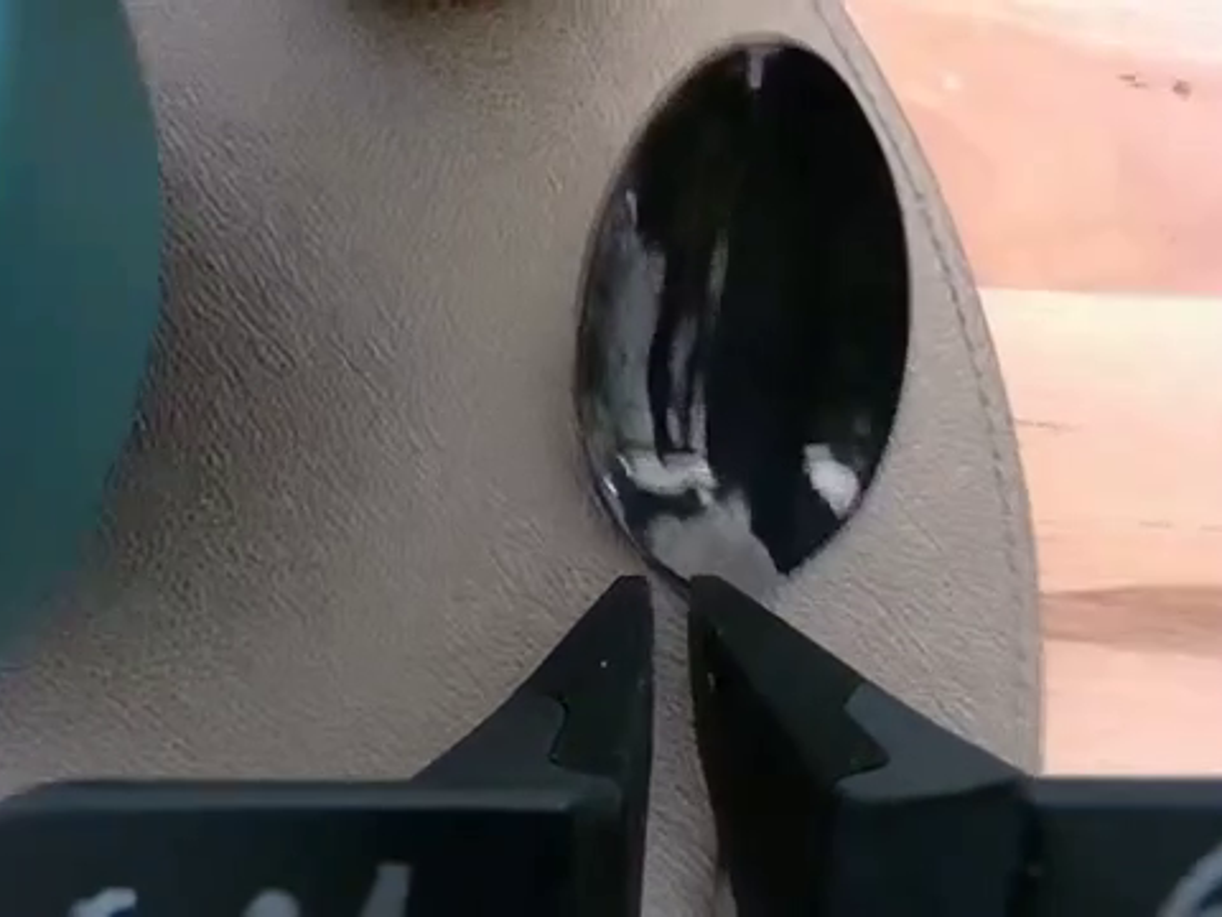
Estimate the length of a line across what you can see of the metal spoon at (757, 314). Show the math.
Actual size ≈ 4.5 cm
Endpoints: (585, 290), (907, 336)
Size in pixels = √((907 - 585)² + (336 - 290)²) = 325 px
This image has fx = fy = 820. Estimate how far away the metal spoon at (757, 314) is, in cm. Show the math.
Distance from the camera = focal length × actual size / size in pixels = 820 × 4.5 / 325 = 11.4 cm
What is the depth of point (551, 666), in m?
0.08
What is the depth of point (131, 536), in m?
0.11
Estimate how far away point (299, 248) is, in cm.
11.7
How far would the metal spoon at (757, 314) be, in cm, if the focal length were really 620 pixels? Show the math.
Distance from the camera = focal length × actual size / size in pixels = 620 × 4.5 / 325 = 8.6 cm
